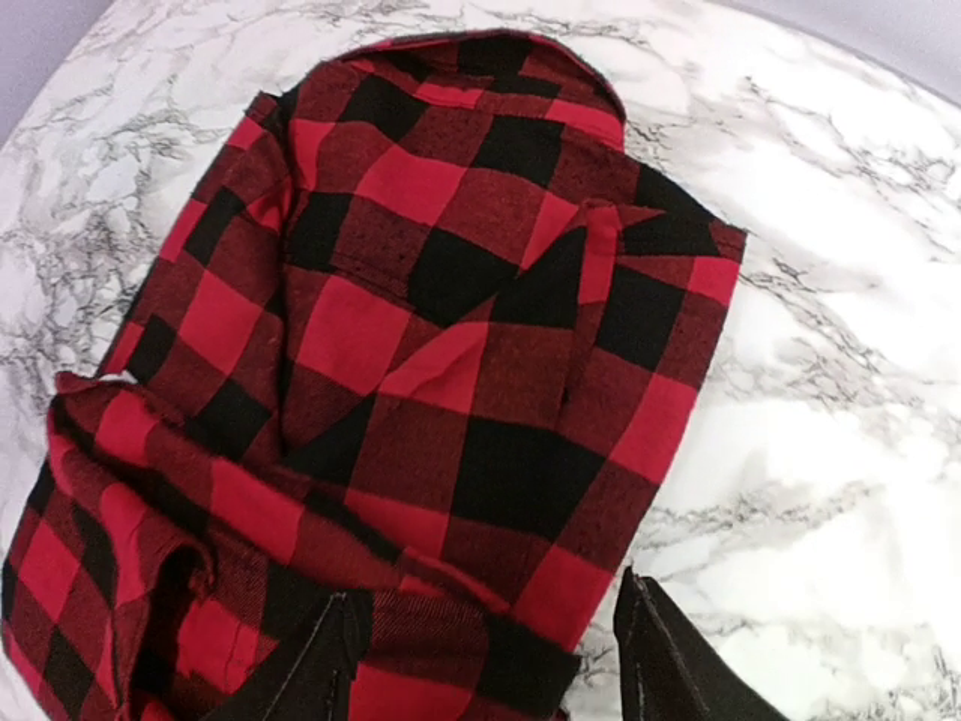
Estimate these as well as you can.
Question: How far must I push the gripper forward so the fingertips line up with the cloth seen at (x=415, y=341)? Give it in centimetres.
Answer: The cloth seen at (x=415, y=341): 13.1 cm.

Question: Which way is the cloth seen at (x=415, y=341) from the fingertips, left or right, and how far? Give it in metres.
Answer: That's 0.022 m to the left.

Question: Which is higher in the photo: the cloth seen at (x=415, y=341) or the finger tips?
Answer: The cloth seen at (x=415, y=341) is higher in the photo.

